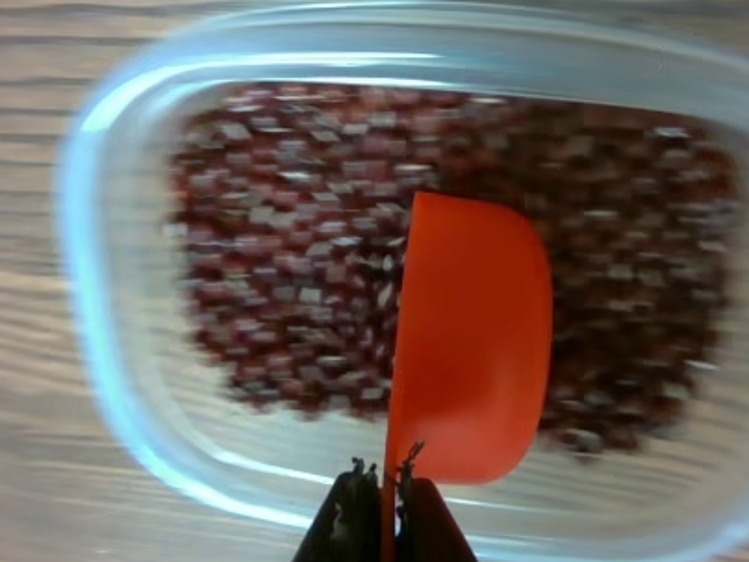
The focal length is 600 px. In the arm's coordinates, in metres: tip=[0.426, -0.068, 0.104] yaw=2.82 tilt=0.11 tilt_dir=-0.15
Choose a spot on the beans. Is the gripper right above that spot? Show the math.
Beans: pixel (277, 234)
Where the gripper would land: (439, 249)
Offset right in the picture ~ -0.039 m
Offset up in the picture ~ 0.019 m
Picture right, in the arm's axes = (cos(yaw), sin(yaw)) = (cos(2.82), sin(2.82)) = (-0.949, 0.316)
Picture up, in the arm's axes = (-sin(yaw), cos(yaw)) = (-0.316, -0.949)
Move = offset right * picture right + offset up * picture up = -0.039 * (-0.949, 0.316) + 0.019 * (-0.316, -0.949) = (0.031, -0.030) m
Goal = tip + move = (0.426, -0.068) + (0.031, -0.030) = (0.457, -0.098) m
Length of the move = sqrt(0.031**2 + (-0.030)**2) = 0.043 m
Lined up (within 0.02 m)? 0.043 >= 0.02, so no
